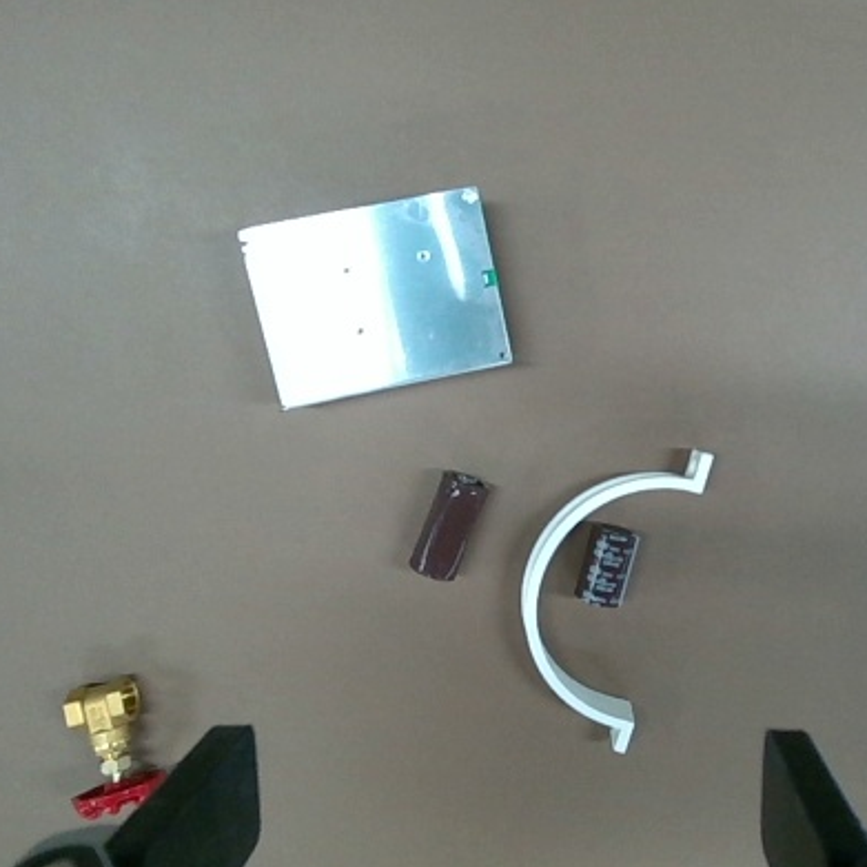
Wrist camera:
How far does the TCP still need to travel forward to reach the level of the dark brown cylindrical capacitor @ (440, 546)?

34.8 centimetres

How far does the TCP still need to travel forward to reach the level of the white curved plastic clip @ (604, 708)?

37.3 centimetres

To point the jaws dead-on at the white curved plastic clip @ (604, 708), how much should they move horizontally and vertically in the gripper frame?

3.5 centimetres right / 13.5 centimetres down

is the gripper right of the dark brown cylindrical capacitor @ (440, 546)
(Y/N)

Y

